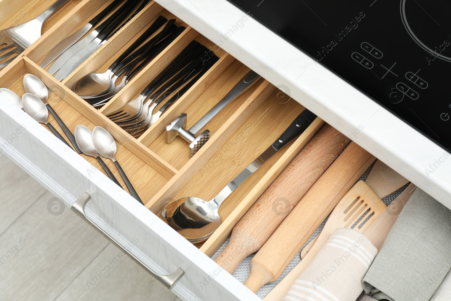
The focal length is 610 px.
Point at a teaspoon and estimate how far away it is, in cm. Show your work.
Pixel: (43, 95)
Edges: (27, 74), (81, 152)
Size in pixels = √((81 - 27)² + (152 - 74)²) = 95 px
Physical size ≈ 15.0 cm
Depth = focal length × physical size / size in pixels = 610 × 15.0 / 95 = 96.3 cm
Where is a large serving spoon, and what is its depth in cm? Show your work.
Pixel: (206, 211)
Edges: (176, 230), (315, 115)
Size in pixels = √((315 - 176)² + (230 - 115)²) = 180 px
Physical size ≈ 26.4 cm
Depth = focal length × physical size / size in pixels = 610 × 26.4 / 180 = 89.5 cm
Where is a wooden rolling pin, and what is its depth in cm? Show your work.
Pixel: (282, 197)
Edges: (221, 266), (338, 132)
Size in pixels = √((338 - 221)² + (266 - 132)²) = 178 px
Physical size ≈ 25.5 cm
Depth = focal length × physical size / size in pixels = 610 × 25.5 / 178 = 87.4 cm
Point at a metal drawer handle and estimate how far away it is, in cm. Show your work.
Pixel: (157, 277)
Edges: (73, 204), (173, 285)
Size in pixels = √((173 - 73)² + (285 - 204)²) = 129 px
Physical size ≈ 16.9 cm
Depth = focal length × physical size / size in pixels = 610 × 16.9 / 129 = 79.9 cm
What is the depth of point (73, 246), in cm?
126.5
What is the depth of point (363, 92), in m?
0.79
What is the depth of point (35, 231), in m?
1.27
